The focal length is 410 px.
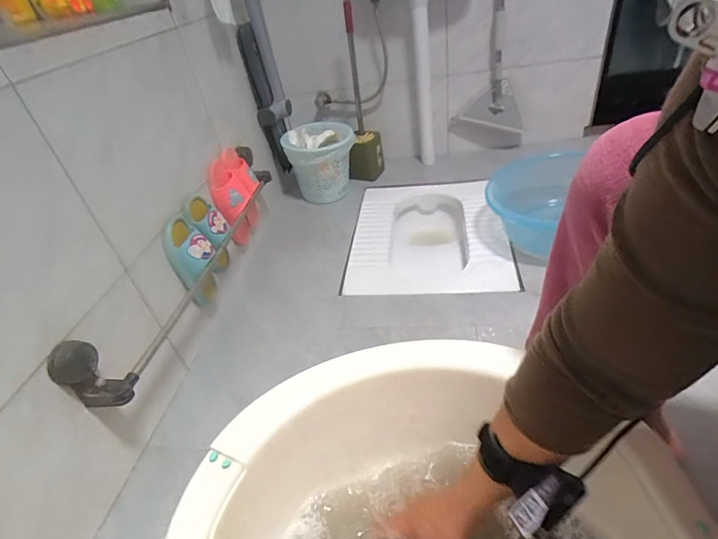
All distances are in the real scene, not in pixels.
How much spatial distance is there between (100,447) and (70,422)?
3.10 inches

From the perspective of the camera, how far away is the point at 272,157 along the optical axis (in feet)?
4.466

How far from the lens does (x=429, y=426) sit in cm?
59.7

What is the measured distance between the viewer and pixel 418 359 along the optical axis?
1.842ft

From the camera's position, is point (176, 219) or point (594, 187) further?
point (176, 219)

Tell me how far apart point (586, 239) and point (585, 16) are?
1.184 meters

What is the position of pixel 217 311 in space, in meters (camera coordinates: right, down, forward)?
(-0.342, 0.102, 0.993)

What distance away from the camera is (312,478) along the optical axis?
55.9cm

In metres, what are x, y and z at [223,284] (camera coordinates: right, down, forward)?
(-0.342, 0.037, 1.040)

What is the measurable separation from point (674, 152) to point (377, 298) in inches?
31.61

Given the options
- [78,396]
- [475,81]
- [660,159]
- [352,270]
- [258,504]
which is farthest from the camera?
[475,81]

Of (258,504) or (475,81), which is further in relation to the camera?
(475,81)

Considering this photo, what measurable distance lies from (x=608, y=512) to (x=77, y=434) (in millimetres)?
706

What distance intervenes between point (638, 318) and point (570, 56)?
1.337 meters

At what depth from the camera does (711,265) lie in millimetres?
222

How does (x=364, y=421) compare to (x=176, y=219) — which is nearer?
(x=364, y=421)

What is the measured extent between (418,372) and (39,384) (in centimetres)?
50.5

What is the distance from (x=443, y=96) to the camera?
4.804ft

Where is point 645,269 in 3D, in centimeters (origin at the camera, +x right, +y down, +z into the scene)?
(17.8, 0.0, 25.7)

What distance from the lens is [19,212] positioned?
53.8 cm

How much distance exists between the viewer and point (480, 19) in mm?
1321

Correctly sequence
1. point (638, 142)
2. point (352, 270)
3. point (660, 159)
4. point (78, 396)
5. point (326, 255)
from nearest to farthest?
point (660, 159) < point (638, 142) < point (78, 396) < point (352, 270) < point (326, 255)

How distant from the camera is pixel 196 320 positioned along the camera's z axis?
2.999 ft
